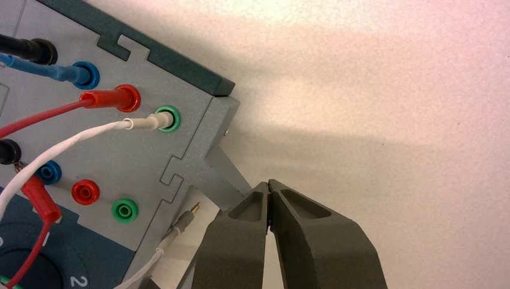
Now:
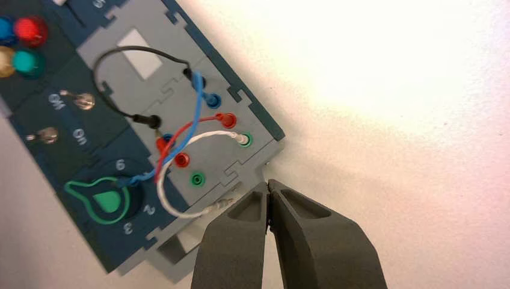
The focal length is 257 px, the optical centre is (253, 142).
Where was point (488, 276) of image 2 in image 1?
[366, 175]
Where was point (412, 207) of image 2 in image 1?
[263, 121]
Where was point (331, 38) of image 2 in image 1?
out of view
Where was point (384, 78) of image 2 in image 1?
out of view
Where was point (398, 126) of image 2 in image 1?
[214, 16]
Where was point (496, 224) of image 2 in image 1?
[364, 110]
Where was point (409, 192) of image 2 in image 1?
[255, 103]
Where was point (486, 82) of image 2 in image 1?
out of view
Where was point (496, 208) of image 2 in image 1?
[360, 90]
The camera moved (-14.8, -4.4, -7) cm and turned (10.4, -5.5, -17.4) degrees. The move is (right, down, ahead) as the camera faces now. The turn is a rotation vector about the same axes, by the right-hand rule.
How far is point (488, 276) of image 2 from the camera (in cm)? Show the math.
In image 1: (366, 175)
Lens distortion: small
With the camera's turn undone = (366, 175) rotated by (-10.4, 5.5, 17.4) degrees = (379, 267)
Disparity in x = 379 - 488 = -109 px
Pixels from centre = 379 - 253 = 126 px
Depth = (focal length · move right - pixels from centre · move ahead) / disparity = (257 · (-14.8) - 126 · (-7)) / (-109) = (-3803.6 - (-882)) / (-109) = -2921.6 / (-109) = 26.8 cm
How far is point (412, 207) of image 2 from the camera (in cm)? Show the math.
In image 1: (263, 121)
Lens distortion: small
With the camera's turn undone = (263, 121) rotated by (-10.4, 5.5, 17.4) degrees = (286, 175)
Disparity in x = 286 - 412 = -126 px
Pixels from centre = 286 - 253 = 33 px
Depth = (focal length · move right - pixels from centre · move ahead) / disparity = (257 · (-14.8) - 33 · (-7)) / (-126) = (-3803.6 - (-231)) / (-126) = -3572.6 / (-126) = 28.4 cm
